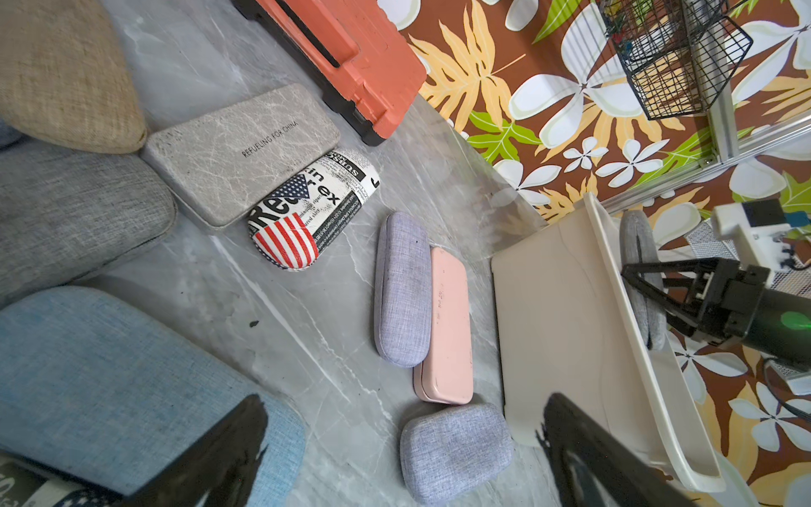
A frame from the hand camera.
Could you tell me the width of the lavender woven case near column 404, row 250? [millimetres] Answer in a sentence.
It measures about 61 mm.
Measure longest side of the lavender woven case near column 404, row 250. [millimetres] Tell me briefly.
Around 153 mm long.
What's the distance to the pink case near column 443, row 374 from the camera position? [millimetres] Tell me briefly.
287 mm, roughly.
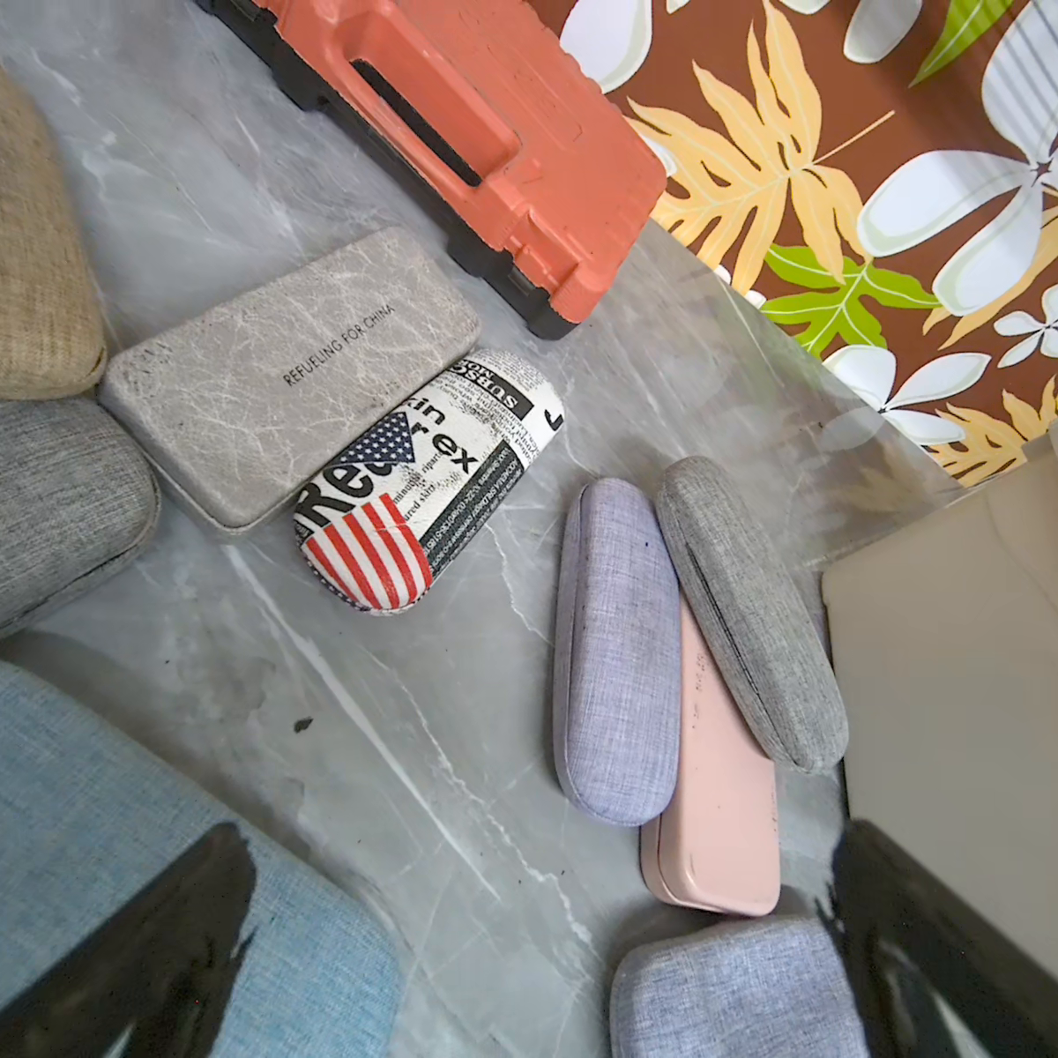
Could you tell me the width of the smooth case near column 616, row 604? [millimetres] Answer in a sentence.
It measures about 63 mm.
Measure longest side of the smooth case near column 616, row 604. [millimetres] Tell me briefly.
Around 156 mm long.
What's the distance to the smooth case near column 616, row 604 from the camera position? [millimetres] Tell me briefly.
280 mm, roughly.
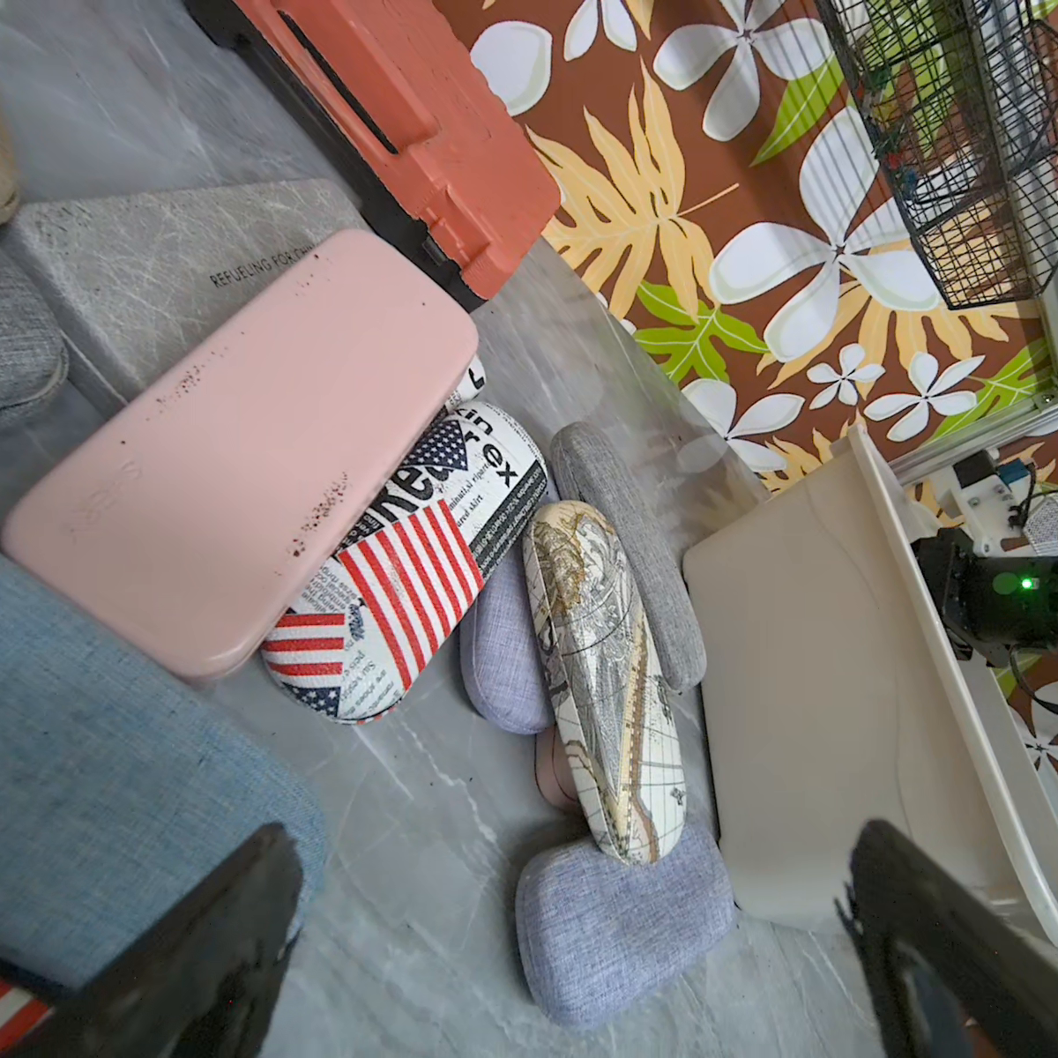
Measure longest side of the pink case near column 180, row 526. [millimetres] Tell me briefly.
Around 158 mm long.
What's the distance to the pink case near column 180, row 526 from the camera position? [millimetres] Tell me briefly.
170 mm, roughly.
